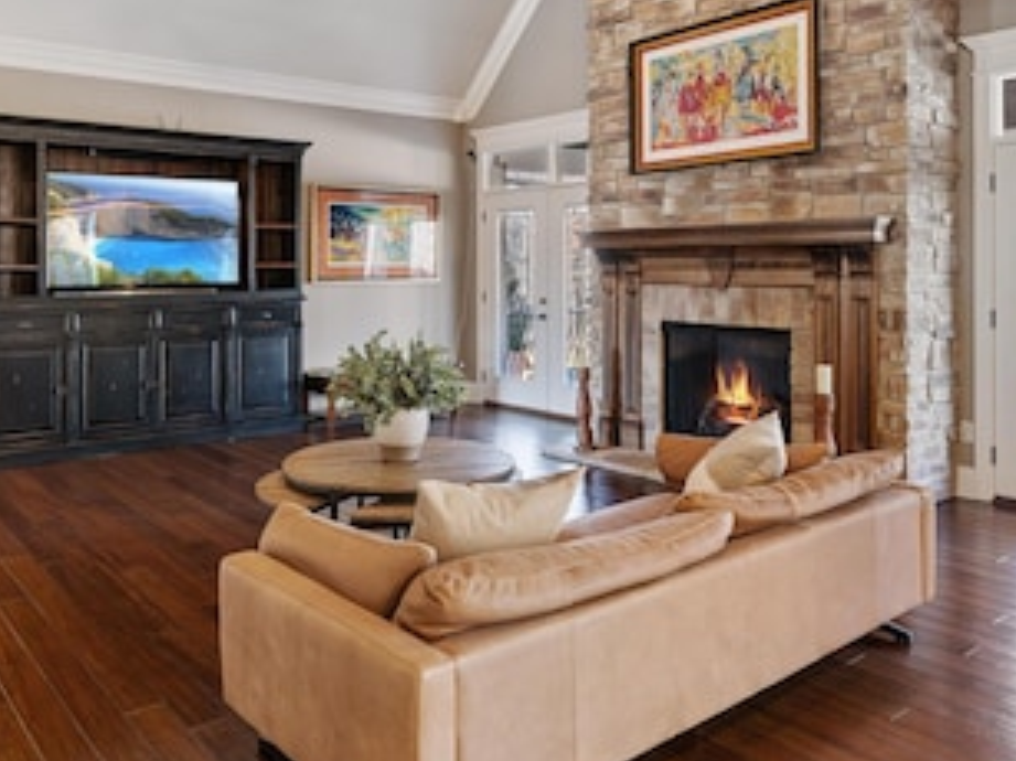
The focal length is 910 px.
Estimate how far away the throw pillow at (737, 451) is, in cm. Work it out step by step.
Endpoints: (684, 482), (787, 449)
True size ≈ 37.6 cm
Apparent size = √((787 - 684)² + (482 - 449)²) = 108 px
Depth = focal length · true size / apparent size = 910 · 37.6 / 108 = 316.8 cm
